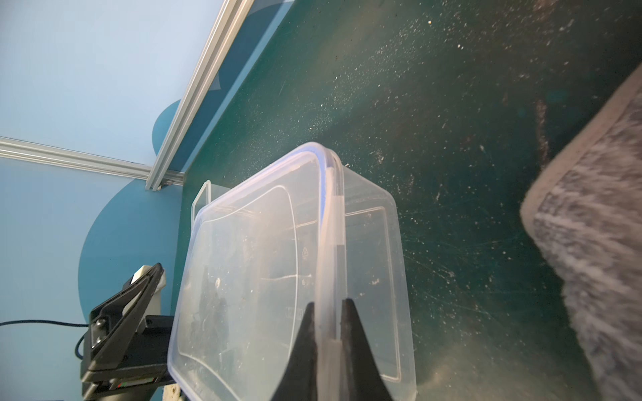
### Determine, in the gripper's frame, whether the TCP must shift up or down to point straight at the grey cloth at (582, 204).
Up.

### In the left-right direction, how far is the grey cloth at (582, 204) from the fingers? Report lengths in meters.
Right 0.109 meters.

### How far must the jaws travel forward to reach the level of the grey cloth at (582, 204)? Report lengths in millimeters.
20 millimeters.

